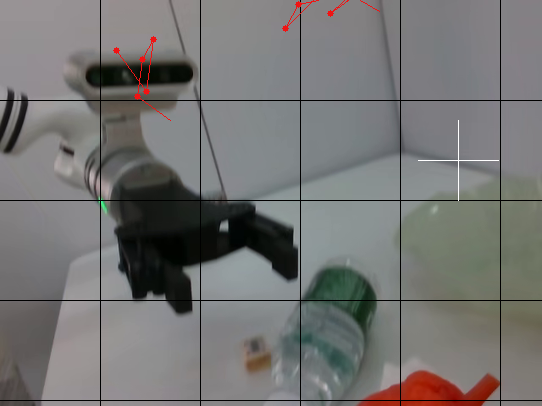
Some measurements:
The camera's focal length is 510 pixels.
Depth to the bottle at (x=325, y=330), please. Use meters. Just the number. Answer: 0.351
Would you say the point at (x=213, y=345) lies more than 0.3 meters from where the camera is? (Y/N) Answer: Y.
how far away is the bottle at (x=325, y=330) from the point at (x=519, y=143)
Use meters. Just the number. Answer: 0.444
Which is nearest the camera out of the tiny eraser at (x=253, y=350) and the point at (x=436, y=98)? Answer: tiny eraser at (x=253, y=350)
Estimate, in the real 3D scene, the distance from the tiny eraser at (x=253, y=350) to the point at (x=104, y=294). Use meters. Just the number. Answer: 0.299
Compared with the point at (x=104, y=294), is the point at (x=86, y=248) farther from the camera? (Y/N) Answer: Y.
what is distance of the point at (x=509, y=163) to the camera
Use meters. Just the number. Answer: 0.689
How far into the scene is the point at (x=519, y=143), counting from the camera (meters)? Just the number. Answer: 0.659
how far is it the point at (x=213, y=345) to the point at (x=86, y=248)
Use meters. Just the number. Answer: 0.441
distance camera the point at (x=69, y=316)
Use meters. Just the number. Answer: 0.602
